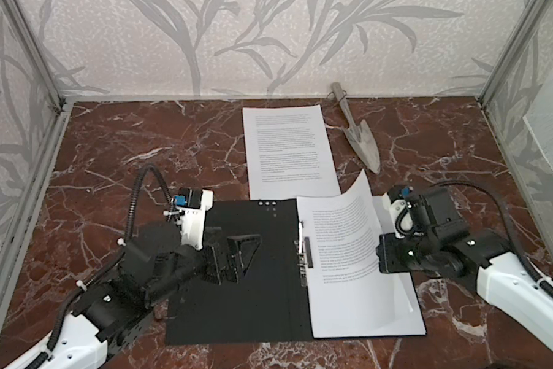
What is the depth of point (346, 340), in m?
0.842
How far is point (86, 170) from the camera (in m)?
1.091
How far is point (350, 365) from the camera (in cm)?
81.5
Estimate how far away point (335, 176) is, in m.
1.084
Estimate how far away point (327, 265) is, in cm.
92.8
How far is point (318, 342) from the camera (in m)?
0.842
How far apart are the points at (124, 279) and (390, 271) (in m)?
0.431
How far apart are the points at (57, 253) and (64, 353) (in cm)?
47.7
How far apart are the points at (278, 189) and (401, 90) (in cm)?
49.9
